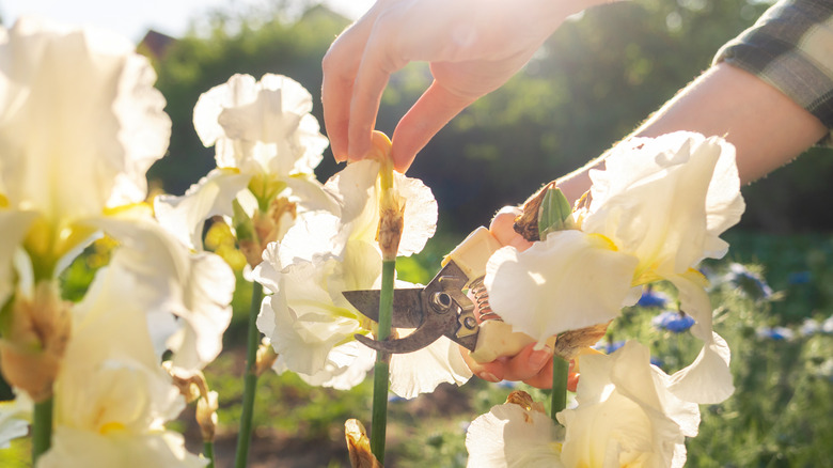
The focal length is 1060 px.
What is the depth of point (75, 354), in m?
0.55
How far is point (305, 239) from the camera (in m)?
0.73
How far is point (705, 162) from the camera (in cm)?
62.8
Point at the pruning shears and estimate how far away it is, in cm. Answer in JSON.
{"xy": [448, 308], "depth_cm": 79.0}
